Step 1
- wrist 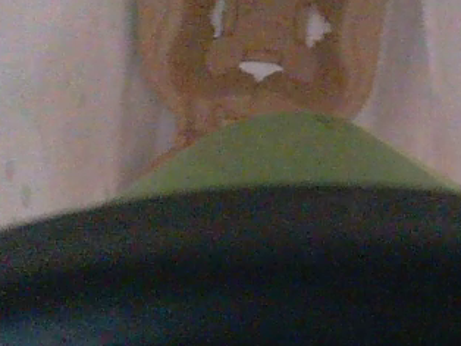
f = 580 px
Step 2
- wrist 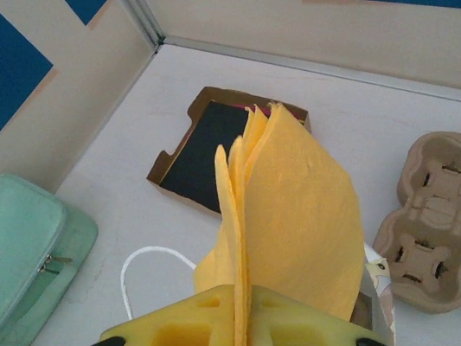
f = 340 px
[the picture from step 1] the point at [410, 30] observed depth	29 centimetres
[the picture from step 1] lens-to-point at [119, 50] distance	31 centimetres
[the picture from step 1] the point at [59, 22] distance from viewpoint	31 centimetres
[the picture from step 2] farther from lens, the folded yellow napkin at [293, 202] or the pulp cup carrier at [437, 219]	The pulp cup carrier
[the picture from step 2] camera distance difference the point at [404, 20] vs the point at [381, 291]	30 centimetres
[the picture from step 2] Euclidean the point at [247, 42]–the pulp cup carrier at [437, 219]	52 centimetres
